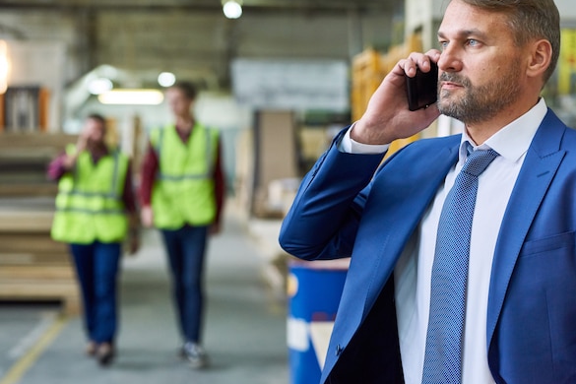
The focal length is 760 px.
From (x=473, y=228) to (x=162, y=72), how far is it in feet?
53.7

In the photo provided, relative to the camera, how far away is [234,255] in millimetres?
11141

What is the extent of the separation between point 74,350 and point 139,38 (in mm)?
11085

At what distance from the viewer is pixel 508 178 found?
4.76 feet

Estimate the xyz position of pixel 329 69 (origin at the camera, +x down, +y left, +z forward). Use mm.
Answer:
(-1881, -635, 11614)

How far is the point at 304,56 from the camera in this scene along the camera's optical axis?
1487 centimetres

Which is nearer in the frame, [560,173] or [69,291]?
[560,173]

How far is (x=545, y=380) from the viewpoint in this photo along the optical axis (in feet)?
4.36

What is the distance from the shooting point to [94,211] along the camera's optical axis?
5.31 meters

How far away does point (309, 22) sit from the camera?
568 inches

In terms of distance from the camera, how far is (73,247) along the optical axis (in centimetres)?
529

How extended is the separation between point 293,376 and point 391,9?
10198 mm

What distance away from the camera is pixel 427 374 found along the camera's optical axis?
1.49m

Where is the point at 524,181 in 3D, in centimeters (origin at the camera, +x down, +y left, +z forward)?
(-2, -43, 139)

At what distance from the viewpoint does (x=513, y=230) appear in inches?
53.6

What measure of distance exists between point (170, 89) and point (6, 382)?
2183 millimetres

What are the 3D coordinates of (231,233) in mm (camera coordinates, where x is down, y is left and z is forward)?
(783, 1050, 14189)

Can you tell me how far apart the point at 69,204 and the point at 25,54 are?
16.2 feet

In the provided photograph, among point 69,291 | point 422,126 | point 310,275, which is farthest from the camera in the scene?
point 69,291

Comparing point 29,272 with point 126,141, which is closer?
point 29,272

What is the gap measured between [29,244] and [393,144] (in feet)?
14.5

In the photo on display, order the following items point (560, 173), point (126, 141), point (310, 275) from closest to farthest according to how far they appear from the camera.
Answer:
point (560, 173) < point (310, 275) < point (126, 141)

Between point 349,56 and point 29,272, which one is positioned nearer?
point 29,272
